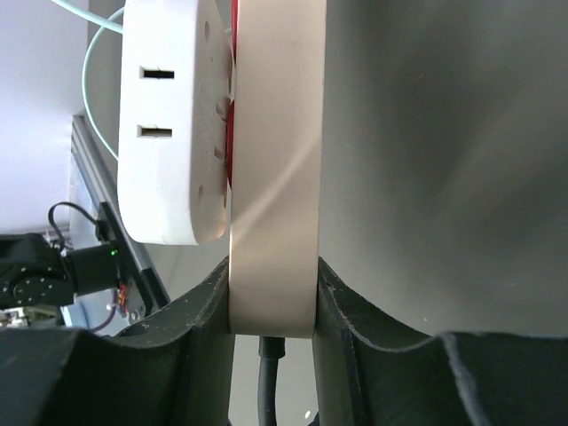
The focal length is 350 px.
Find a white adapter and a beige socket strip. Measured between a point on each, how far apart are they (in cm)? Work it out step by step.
White adapter: pixel (176, 46), depth ~ 8.6 cm
Beige socket strip: pixel (280, 35), depth ~ 10.5 cm
Gap across the image ~ 2.9 cm
Depth gap = 10.5 - 8.6 = 1.9 cm
Distance = sqrt(gap across the image**2 + depth gap**2) = sqrt(2.9**2 + 1.9**2) = 3.5 cm
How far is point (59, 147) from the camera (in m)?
0.65
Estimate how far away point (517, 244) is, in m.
0.12
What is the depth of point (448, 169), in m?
0.14
